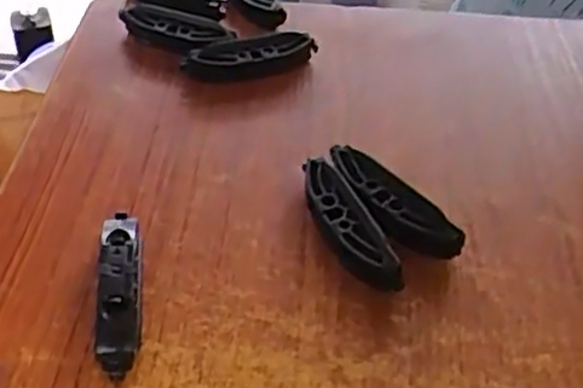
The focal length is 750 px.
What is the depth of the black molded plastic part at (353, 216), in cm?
34.9
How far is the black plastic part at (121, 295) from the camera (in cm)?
32.7
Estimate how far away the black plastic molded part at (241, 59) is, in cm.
45.0
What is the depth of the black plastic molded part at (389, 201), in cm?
35.5
